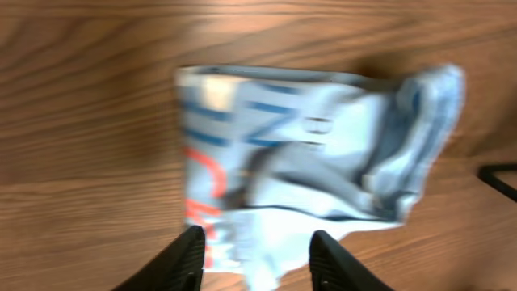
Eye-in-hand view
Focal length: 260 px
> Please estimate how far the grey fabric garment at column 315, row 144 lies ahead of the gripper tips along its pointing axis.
about 5.1 inches
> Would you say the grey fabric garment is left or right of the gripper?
right
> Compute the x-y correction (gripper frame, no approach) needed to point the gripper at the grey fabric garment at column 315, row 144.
1.9 inches to the right and 0.9 inches down
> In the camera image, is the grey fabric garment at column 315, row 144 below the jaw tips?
no
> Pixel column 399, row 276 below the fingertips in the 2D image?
yes
